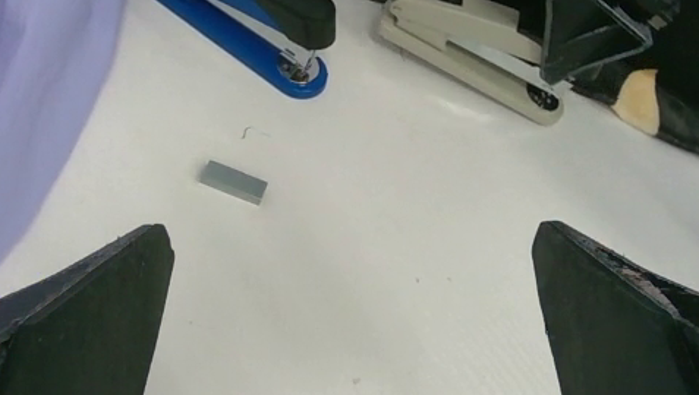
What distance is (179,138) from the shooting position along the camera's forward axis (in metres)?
0.38

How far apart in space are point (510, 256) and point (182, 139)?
8.48 inches

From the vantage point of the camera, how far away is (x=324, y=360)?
1.128ft

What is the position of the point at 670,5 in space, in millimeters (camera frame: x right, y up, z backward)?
(175, 105, -335)

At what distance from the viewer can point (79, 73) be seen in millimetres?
357

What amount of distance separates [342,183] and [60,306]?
30.1 cm

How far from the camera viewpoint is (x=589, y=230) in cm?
43.0

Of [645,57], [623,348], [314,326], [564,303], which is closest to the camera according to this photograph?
[623,348]

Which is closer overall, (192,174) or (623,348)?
(623,348)

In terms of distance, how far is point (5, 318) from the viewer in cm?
9.2

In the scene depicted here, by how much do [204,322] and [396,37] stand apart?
23.7cm

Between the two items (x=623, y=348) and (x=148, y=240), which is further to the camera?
(x=148, y=240)

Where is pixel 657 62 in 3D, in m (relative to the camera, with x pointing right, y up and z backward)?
(0.240, 0.106, -0.482)

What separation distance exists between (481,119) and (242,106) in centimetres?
16.8

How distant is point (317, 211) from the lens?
14.99 inches

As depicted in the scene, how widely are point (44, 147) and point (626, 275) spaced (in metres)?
0.31

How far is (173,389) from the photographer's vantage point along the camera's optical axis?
1.040 feet

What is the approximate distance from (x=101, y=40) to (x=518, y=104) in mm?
280

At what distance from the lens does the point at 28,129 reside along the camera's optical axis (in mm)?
322

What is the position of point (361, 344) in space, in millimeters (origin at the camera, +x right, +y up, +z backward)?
(6, -80, -353)

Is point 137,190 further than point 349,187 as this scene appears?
No

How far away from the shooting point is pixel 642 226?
44.4cm

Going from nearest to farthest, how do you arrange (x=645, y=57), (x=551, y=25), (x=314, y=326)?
(x=314, y=326)
(x=551, y=25)
(x=645, y=57)
